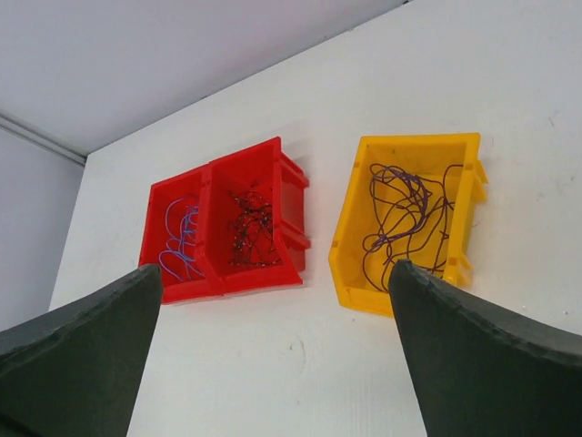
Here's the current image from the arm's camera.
- depth order the surface at <555, 259> vs the surface at <425, 218> - farther: the surface at <425, 218>
- depth reading for the surface at <371, 96>: 54.1 centimeters
- the surface at <519, 93> z distance from camera: 43.5 centimeters
- more distant of the surface at <470, 227> / the surface at <95, 412>: the surface at <470, 227>
- sensor-to-surface at <500, 168> distance: 41.6 centimeters
